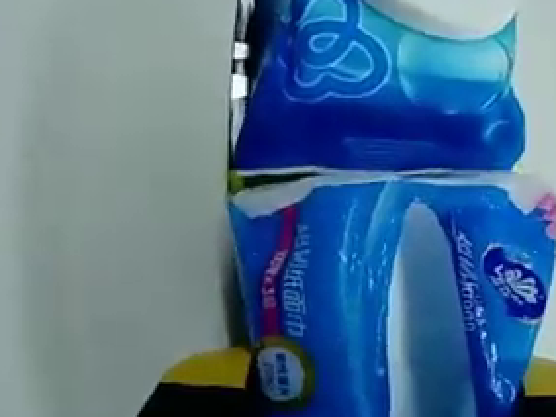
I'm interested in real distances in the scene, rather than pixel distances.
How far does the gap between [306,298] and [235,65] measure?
113 millimetres

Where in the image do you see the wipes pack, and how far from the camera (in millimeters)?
(382, 2), 98 millimeters

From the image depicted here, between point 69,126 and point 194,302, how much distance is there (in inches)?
3.61

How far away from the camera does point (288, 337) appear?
0.283ft

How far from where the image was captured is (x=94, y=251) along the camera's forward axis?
0.155 metres

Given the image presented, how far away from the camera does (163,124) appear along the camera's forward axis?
0.162 metres

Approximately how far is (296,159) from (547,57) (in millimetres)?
145

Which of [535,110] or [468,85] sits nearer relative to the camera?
[468,85]

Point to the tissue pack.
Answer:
(392,306)

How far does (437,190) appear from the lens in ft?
0.274

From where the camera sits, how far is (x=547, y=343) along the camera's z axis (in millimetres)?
143

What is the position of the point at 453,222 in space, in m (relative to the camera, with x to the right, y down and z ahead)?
(0.036, 0.003, 0.082)

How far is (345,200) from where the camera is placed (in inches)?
3.35

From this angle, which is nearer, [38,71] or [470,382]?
[470,382]

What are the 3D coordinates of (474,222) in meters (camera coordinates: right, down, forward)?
(0.041, 0.004, 0.081)

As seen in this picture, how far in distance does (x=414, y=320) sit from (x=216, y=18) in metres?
0.150

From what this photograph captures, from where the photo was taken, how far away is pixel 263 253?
94mm

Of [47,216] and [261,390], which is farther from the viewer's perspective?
[47,216]

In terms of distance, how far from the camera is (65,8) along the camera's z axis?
174 millimetres
